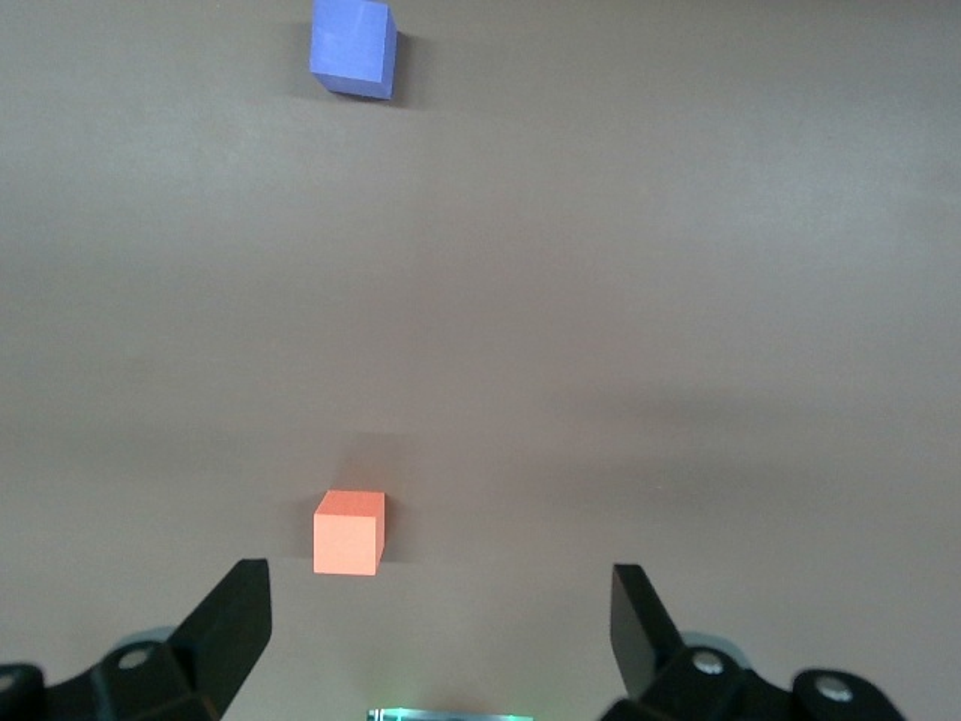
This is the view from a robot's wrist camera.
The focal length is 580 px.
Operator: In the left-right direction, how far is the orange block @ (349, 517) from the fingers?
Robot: Left 11.6 centimetres
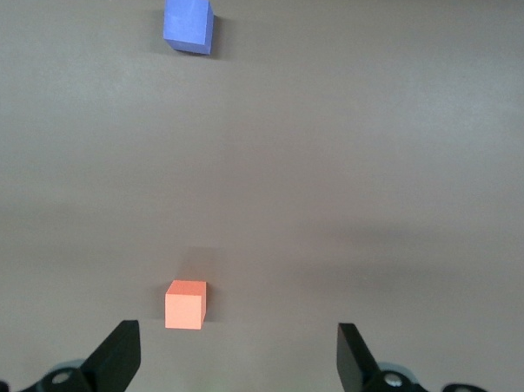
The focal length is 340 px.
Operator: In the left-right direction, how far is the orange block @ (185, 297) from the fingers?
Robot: Left 11.6 centimetres
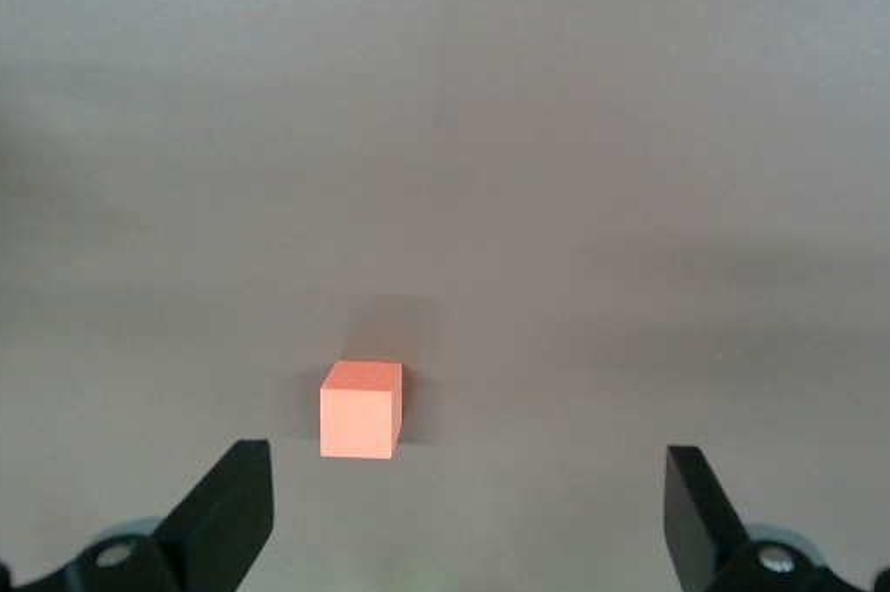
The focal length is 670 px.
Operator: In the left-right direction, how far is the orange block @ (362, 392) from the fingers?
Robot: Left 11.6 centimetres
